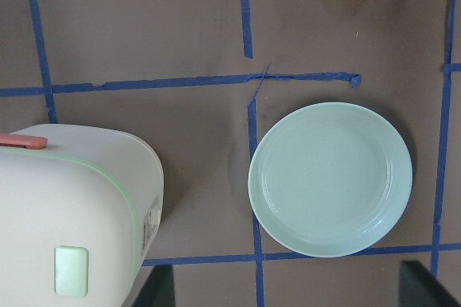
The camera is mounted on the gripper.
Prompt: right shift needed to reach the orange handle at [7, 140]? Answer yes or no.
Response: no

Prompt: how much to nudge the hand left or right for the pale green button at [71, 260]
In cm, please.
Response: 16.0 centimeters left

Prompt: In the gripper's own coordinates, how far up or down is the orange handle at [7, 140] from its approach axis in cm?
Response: 4.1 centimeters up

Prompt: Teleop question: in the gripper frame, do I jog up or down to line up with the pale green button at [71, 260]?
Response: down

